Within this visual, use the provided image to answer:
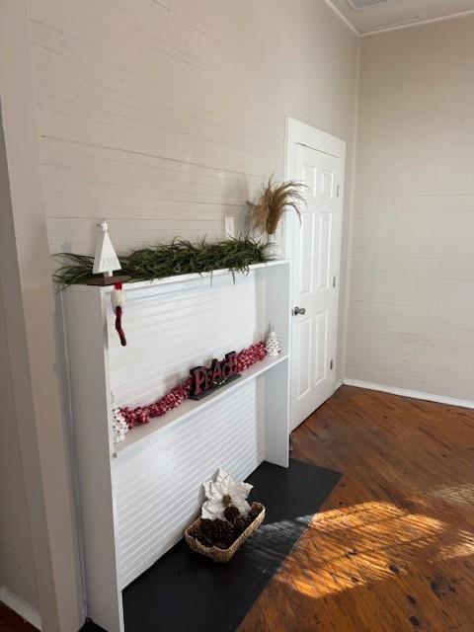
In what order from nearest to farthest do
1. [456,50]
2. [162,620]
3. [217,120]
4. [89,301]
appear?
1. [89,301]
2. [162,620]
3. [217,120]
4. [456,50]

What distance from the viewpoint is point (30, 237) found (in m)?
1.27

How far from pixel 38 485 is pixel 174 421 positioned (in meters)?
0.50

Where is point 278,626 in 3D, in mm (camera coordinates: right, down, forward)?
(156, 1157, 1592)

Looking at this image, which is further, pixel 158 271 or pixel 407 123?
pixel 407 123

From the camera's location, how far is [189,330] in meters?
1.93

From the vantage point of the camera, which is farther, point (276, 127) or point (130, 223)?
point (276, 127)

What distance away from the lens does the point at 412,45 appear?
3.38 m

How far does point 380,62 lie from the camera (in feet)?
11.5

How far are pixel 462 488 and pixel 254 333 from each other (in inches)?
59.0

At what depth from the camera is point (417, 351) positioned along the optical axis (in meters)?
3.73

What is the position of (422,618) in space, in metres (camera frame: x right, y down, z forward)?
(0.71, 1.15, 1.63)

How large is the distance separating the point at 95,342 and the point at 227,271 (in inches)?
29.4

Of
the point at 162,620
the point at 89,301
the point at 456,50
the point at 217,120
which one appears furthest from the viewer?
the point at 456,50

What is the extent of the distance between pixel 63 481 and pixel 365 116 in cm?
356

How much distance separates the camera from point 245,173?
226 cm

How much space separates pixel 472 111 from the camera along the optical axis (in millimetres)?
3256

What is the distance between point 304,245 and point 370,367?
157cm

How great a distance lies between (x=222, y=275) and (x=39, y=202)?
92cm

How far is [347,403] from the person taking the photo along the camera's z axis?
3.66 meters

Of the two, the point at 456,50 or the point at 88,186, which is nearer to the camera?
the point at 88,186

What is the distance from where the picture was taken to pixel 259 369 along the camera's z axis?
224cm

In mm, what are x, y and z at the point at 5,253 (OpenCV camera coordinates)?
(-694, -188, 1281)
